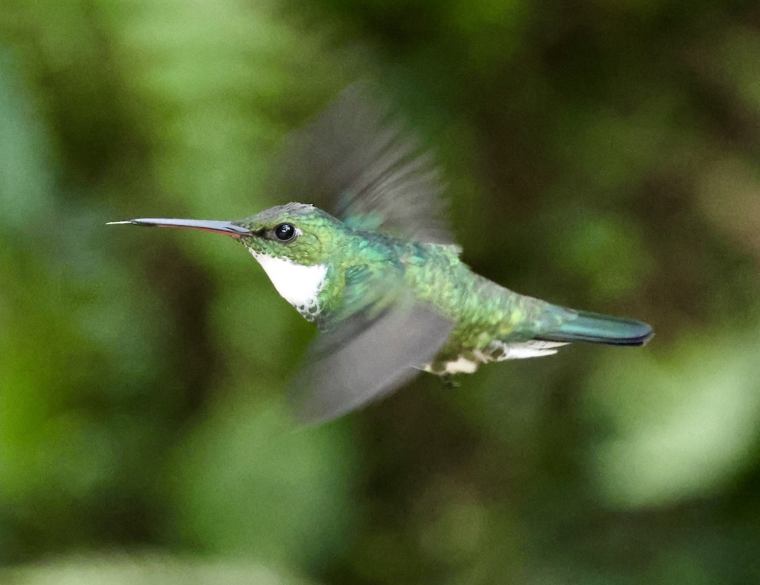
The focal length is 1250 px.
**Depth of the hovering hummingbird at (387, 269) from the viewer? Answer in inches. Roughly is fine. Return JSON.**
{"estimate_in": 9}

**How far is it from the surface at (420, 170) over to the hovering hummingbird at (387, 269)? Answer in inches. Roughly is fine. Return JSON.**
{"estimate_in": 1}

**How far is the surface at (420, 170) from me, looking through this camera? Answer in inches. Roughly is fine. Return JSON.**
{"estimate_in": 10}

**What is the distance between the surface at (450, 358) and the surface at (354, 118), measured point to point? Answer in inches. Roughly is fine. Return JSON.**
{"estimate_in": 2}

**Is the surface at (450, 358) more than 4 in from where the picture was taken? Return JSON.**
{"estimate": true}

